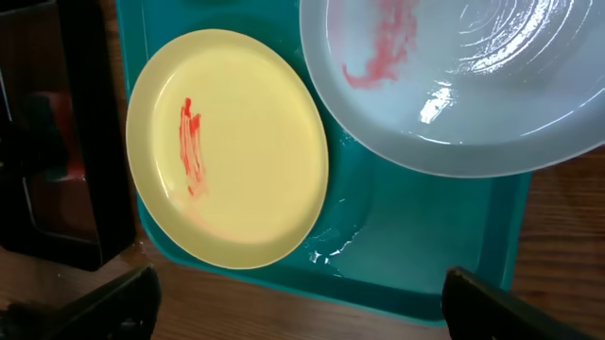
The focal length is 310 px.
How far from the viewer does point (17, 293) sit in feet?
1.478

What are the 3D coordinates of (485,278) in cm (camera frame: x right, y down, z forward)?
(12.1, 7.1, 19.8)

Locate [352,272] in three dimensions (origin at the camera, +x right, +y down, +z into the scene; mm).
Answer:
(41, 81, 238)

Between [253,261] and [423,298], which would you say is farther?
[253,261]

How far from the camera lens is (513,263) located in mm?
186

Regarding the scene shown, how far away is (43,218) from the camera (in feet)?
1.247

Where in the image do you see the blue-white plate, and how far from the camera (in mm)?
(472,85), 182 mm

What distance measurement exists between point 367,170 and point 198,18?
180 mm

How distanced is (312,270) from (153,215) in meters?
0.156

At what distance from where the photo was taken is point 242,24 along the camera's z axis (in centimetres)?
23.1

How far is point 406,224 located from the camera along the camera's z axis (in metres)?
0.214

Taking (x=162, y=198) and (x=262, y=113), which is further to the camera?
(x=162, y=198)

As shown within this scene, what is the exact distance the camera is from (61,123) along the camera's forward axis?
0.319m

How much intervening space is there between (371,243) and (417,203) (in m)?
0.046

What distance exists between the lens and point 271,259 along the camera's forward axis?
250 mm

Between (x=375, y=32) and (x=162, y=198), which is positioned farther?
(x=162, y=198)

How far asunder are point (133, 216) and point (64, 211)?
4.56 inches

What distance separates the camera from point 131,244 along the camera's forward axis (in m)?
0.329
